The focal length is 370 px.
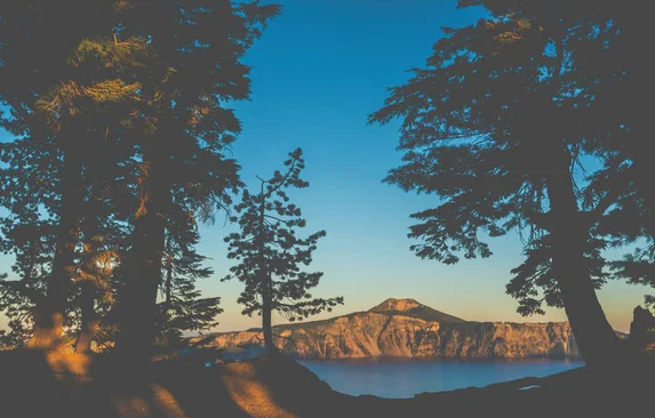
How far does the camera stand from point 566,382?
22.5 feet

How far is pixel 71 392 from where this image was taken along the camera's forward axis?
7.19m

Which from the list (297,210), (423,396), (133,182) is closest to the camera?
(423,396)

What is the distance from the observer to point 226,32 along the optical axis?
13026 millimetres

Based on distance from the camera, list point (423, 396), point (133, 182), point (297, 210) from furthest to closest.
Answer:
point (297, 210), point (133, 182), point (423, 396)

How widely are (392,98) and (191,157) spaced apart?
6.93 meters

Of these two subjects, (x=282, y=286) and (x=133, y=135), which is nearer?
(x=133, y=135)

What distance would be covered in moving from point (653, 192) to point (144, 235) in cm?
1288

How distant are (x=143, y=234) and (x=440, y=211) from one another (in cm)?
907

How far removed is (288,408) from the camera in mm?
7672

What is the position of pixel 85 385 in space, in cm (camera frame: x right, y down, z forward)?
(-490, 357, 754)

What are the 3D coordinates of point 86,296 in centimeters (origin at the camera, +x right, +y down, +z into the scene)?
(-647, 234, 998)

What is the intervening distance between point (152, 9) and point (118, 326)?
945 cm

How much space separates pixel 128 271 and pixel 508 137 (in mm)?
11757

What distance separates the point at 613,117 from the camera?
845cm

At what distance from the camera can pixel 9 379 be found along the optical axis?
24.5ft

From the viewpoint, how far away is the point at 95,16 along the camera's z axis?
30.2 feet

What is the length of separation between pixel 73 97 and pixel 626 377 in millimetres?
12050

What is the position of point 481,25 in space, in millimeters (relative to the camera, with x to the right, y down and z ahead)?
(4307, -5120, 10230)

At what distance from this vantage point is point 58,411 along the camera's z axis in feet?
20.7

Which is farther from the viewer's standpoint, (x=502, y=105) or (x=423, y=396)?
(x=502, y=105)

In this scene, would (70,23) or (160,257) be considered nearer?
(70,23)

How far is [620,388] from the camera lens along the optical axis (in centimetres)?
577
